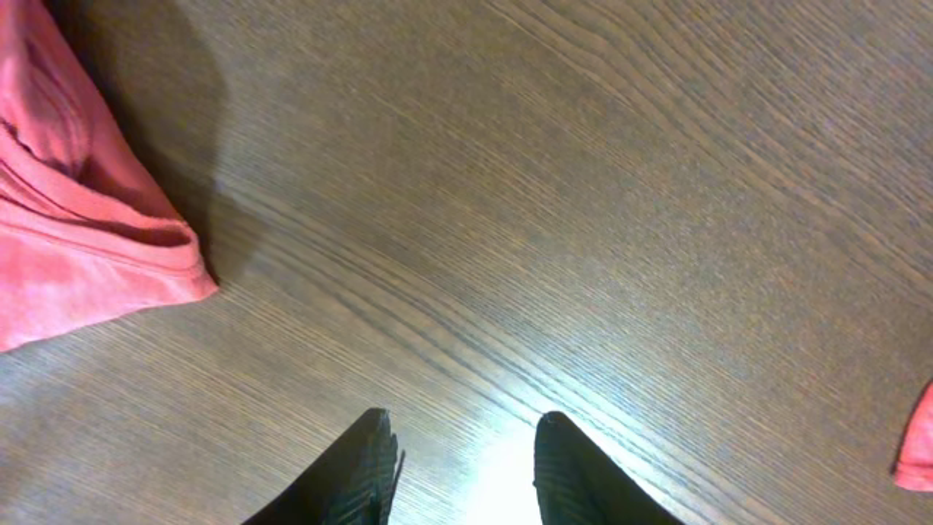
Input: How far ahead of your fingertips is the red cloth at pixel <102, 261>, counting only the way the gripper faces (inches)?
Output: 5.1
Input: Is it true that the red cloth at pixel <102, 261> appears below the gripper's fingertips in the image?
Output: no
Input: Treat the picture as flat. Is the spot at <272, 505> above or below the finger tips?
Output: below
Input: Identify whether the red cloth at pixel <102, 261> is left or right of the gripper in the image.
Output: left
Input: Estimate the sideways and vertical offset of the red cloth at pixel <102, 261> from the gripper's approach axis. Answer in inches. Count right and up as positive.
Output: (-6.7, -0.8)
